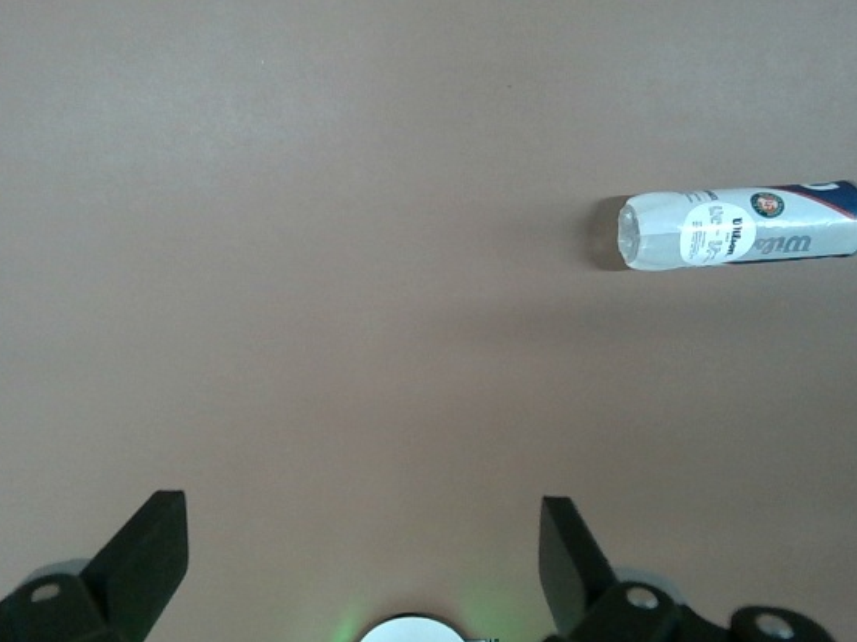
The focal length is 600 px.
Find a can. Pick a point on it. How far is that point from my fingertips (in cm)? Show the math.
Where the fingertips would meet: pixel (365, 529), depth ≈ 16.4 cm
Can: pixel (817, 219), depth ≈ 54.7 cm
Ahead = object depth − fingertip depth = 54.7 − 16.4 = 38.3 cm
Right of the fingertips ≈ 39.1 cm
Down from the fingertips ≈ -13.9 cm
Distance = √(ahead² + right² + down²) = √(38.3² + 39.1² + (-13.9)²) = 56.5 cm
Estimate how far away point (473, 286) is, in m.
0.635
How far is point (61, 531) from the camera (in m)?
0.701
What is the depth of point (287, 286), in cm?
63.3
